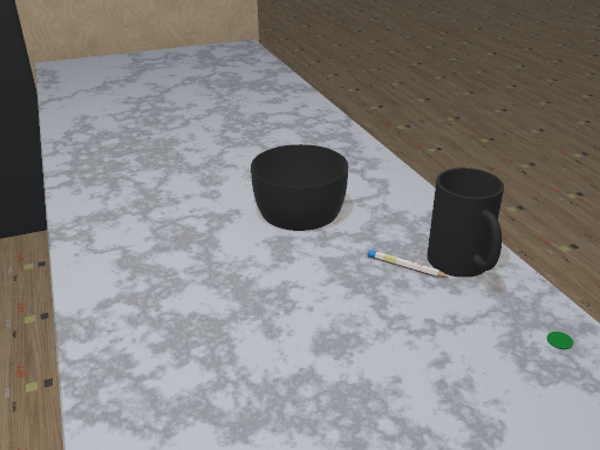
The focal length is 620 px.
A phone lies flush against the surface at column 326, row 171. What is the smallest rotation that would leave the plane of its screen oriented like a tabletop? 83 deg.
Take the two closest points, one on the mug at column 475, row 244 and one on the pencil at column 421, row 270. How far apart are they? 0.6 cm.
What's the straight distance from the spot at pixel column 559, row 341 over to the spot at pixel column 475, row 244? 13.6 cm.
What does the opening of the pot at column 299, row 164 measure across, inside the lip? 12.6 cm.
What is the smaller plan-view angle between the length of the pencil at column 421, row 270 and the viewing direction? 61 deg.
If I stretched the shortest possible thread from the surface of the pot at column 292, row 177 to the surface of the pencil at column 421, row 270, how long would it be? 8.0 cm.
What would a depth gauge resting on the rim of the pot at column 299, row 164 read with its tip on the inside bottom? 6.6 cm.
